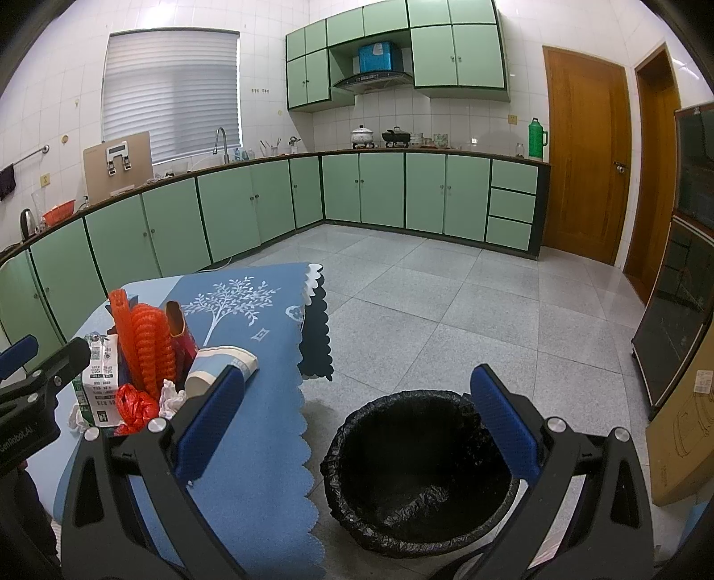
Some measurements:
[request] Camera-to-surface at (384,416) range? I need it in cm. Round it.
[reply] It's about 51 cm away.
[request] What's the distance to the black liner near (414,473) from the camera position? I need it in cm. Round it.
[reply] Looks like 55 cm.
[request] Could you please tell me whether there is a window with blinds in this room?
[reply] Yes, there is a window covered with blinds on the left wall.
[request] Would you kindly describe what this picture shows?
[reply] A robot's grippers are in a kitchen with green cabinets, beside a blue-covered table holding a pile of assorted items and a black-lined bin on the floor.
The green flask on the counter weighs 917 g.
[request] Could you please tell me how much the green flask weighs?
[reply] 917 g
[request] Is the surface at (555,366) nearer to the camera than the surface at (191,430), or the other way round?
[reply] It's the surface at (191,430).
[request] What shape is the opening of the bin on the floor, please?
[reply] Roughly round
